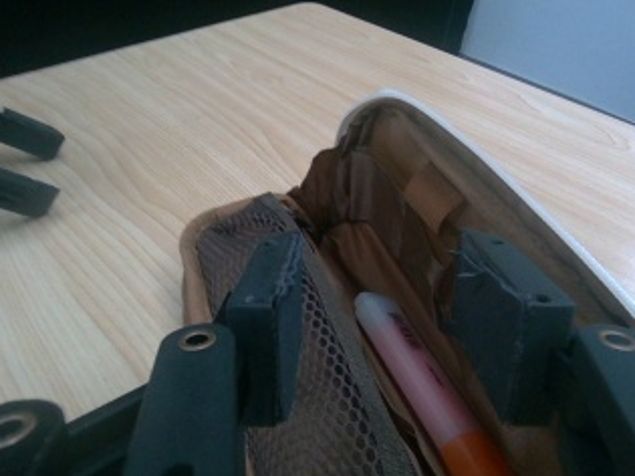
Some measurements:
range to the spot at pixel column 93, row 295: 24.9 cm.
closer: the spot at pixel column 319, row 97 or the spot at pixel column 115, row 358: The spot at pixel column 115, row 358.
camera range to the spot at pixel column 541, row 319: 6.9 cm.
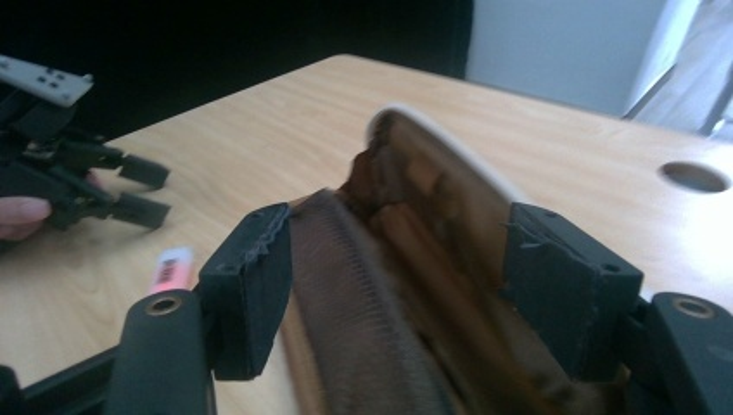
range to the spot at pixel column 471, row 18: 180.0 cm.
closer: the spot at pixel column 599, row 137 or the spot at pixel column 453, row 225: The spot at pixel column 453, row 225.
camera range to the spot at pixel column 280, row 213: 9.3 cm.
